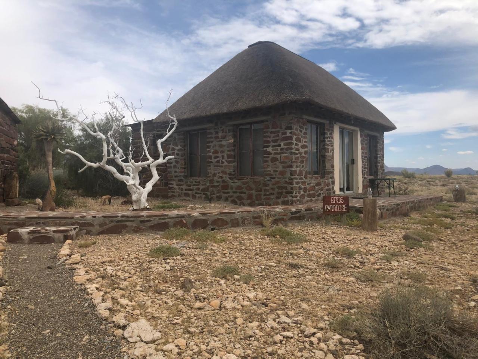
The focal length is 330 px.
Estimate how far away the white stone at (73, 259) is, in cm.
430.1
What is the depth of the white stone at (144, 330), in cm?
276.6
